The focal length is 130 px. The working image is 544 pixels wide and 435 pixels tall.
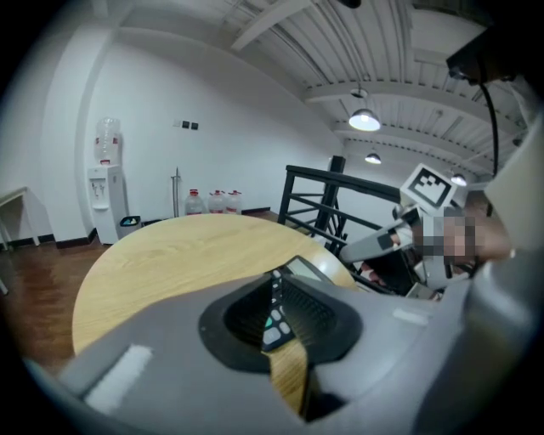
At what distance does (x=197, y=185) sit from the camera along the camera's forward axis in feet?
5.216

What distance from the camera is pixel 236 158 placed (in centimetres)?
184.5

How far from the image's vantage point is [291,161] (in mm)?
2737

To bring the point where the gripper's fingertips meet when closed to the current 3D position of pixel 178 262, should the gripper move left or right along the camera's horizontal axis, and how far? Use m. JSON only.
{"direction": "left", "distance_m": 0.197}

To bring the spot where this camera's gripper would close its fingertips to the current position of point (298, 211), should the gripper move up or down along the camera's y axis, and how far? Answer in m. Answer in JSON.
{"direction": "up", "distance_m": 0.075}

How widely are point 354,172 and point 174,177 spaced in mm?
5807

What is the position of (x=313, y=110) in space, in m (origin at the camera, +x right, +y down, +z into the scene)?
(0.999, -2.545, 2.576)

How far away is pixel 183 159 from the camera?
133.7 centimetres

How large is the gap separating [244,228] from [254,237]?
0.061m

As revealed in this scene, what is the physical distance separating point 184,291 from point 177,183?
169.5 cm

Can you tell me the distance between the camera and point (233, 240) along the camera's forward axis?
331 mm

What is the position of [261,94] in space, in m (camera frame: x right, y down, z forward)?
(-0.181, -1.939, 1.628)

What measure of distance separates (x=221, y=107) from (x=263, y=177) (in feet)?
4.409

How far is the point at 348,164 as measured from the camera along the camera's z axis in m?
4.763

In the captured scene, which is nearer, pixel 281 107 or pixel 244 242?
pixel 244 242

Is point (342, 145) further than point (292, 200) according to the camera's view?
Yes

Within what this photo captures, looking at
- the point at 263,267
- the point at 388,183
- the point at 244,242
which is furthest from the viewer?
the point at 388,183

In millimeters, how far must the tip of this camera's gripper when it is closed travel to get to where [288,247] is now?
240

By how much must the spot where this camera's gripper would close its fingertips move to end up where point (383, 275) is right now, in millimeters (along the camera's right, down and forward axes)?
(173, 47, 49)

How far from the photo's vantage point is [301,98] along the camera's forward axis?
2.178m

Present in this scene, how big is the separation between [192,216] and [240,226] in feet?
0.607

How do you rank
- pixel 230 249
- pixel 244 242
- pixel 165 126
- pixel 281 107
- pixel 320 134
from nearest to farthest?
pixel 230 249
pixel 244 242
pixel 165 126
pixel 281 107
pixel 320 134

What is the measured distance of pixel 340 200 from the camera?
15.872 feet

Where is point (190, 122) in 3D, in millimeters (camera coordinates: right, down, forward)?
(-996, -1118, 1213)

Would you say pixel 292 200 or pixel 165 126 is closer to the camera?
pixel 165 126

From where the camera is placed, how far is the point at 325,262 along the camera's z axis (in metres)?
0.309

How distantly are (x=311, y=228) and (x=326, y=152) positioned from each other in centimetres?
383.2
